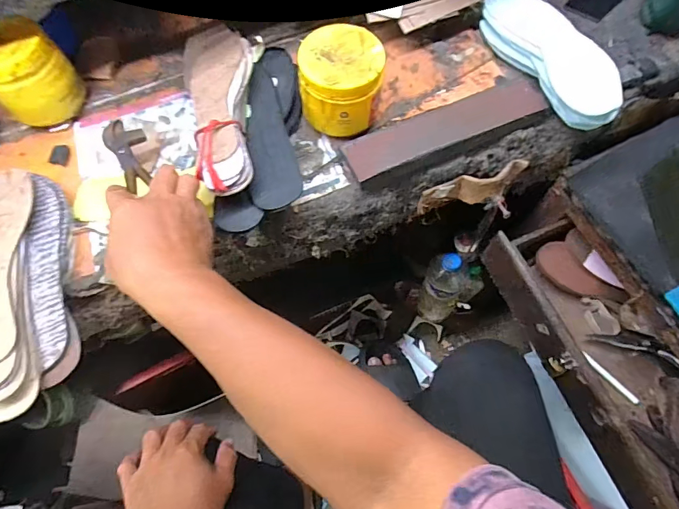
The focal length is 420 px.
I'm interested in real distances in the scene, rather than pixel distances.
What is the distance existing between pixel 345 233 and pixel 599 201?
33.1cm

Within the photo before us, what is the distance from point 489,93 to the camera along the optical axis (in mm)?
525

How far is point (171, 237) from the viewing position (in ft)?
1.201

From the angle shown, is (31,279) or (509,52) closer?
(31,279)

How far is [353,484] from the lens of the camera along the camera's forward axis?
0.885ft

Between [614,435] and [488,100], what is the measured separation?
0.447m

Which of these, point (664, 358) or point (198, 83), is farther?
point (664, 358)

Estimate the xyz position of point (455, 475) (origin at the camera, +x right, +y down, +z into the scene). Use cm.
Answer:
(6.8, 13.0, 24.7)

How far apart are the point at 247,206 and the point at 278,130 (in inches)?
4.01

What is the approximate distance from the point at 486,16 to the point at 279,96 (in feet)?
0.956

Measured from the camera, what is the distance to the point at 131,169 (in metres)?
0.450

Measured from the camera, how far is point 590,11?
0.583 metres

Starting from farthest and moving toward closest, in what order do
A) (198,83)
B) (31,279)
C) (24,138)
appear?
1. (24,138)
2. (198,83)
3. (31,279)

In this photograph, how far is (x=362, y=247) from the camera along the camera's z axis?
102.6 centimetres

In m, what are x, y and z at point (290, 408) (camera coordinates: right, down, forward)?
(-0.034, 0.106, 0.290)

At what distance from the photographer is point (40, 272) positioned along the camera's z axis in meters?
0.450

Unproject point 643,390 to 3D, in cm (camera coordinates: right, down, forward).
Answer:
(43.2, 19.3, 59.7)

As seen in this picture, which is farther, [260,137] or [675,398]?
[675,398]

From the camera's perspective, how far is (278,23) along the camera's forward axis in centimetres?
59.9

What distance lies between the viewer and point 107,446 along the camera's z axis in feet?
2.354

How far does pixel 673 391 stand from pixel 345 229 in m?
0.500

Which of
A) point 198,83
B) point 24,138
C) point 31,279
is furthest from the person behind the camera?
point 24,138

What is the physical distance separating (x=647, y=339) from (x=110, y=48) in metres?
0.856
